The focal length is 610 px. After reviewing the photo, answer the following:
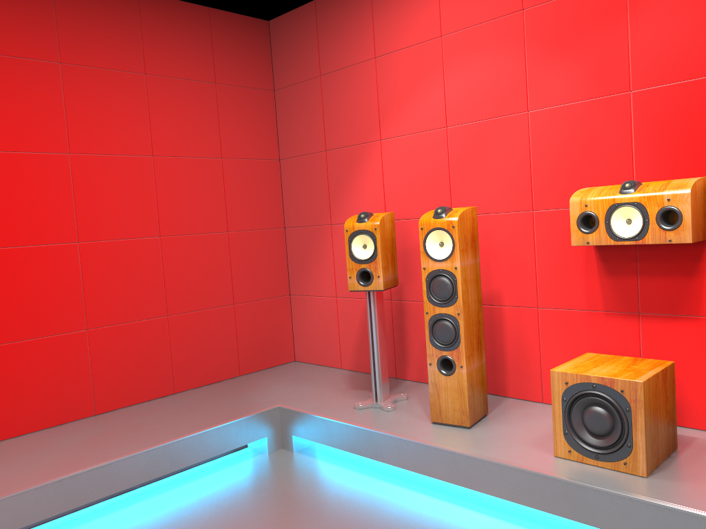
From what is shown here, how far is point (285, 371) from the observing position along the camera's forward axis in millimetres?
4280

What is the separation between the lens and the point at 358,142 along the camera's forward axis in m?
3.91

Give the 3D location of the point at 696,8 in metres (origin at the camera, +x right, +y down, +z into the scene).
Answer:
(1.41, -1.05, 2.51)

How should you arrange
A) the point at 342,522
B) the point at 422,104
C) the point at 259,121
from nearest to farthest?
1. the point at 342,522
2. the point at 422,104
3. the point at 259,121

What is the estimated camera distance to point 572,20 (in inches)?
113

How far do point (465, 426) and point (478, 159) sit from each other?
140cm

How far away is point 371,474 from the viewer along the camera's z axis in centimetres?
304

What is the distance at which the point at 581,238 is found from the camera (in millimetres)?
2708

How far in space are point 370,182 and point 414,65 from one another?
0.75 meters

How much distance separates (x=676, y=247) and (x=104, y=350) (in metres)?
3.05

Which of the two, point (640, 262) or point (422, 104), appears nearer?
point (640, 262)

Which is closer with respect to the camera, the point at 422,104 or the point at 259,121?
the point at 422,104

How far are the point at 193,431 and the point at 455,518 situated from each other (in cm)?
138

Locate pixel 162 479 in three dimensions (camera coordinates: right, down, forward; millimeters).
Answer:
(-988, 1113, 3168)

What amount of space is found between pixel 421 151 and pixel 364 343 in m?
1.32

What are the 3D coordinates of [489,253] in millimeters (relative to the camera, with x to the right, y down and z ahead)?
(738, -62, 3313)

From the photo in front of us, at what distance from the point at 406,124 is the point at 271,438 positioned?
1.97 meters

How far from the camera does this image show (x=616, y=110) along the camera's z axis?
9.10 feet

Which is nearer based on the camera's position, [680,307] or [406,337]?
[680,307]

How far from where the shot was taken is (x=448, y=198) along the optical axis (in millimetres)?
3465

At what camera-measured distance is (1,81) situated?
10.4 ft

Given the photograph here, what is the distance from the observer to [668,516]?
202 cm

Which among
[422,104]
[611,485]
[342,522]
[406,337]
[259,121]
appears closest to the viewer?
[611,485]
